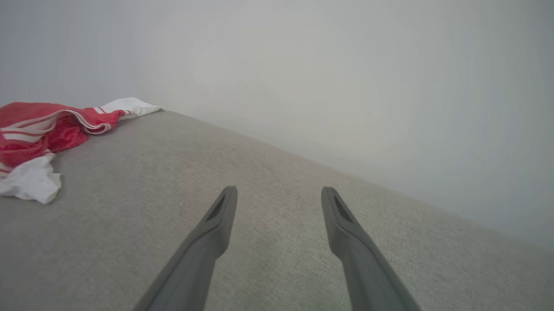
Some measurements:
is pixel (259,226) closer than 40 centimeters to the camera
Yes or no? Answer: Yes.
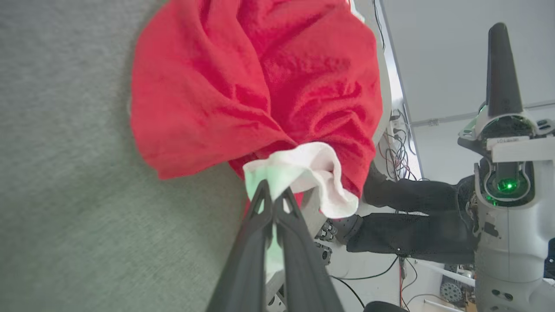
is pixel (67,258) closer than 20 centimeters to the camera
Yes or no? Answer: Yes.
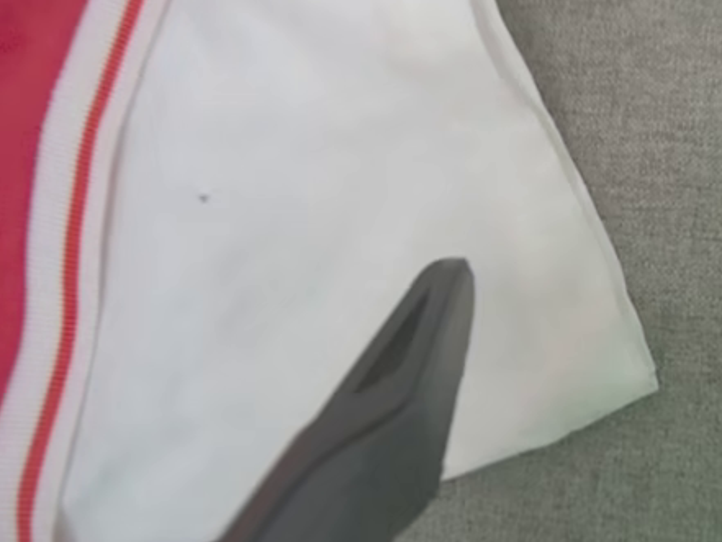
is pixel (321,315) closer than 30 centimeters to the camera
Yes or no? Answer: Yes.
